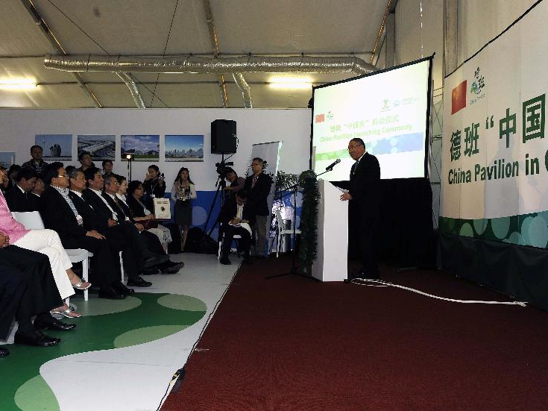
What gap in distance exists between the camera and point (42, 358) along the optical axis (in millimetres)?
2599

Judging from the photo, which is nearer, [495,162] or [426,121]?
[495,162]

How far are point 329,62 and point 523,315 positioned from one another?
780cm

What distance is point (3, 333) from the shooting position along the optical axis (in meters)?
2.56

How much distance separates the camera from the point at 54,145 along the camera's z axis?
9121 mm

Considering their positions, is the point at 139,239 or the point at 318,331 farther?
the point at 139,239

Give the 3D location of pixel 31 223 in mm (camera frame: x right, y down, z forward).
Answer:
(-1971, 145, 3966)

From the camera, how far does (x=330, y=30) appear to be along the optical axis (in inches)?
406

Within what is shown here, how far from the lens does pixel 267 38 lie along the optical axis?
1052 centimetres

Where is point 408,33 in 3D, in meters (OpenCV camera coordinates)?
(2.27, -2.89, 8.52)

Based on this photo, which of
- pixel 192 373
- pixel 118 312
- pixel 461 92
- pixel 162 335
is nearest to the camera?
pixel 192 373

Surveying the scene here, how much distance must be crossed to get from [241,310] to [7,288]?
1755 millimetres

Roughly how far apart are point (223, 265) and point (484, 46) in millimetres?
4069

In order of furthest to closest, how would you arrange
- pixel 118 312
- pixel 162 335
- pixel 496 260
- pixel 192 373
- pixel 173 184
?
pixel 173 184
pixel 496 260
pixel 118 312
pixel 162 335
pixel 192 373

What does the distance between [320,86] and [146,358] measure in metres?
5.64

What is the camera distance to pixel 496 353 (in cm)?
283

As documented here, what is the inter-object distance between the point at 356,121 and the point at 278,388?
202 inches

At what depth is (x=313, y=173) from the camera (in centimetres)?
555

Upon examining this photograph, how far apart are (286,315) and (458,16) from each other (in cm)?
477

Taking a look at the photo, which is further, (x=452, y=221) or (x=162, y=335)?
(x=452, y=221)

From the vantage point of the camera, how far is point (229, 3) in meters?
9.50

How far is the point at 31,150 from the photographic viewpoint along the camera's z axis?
818 cm

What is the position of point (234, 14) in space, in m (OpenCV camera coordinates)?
(-0.78, -3.76, 9.78)
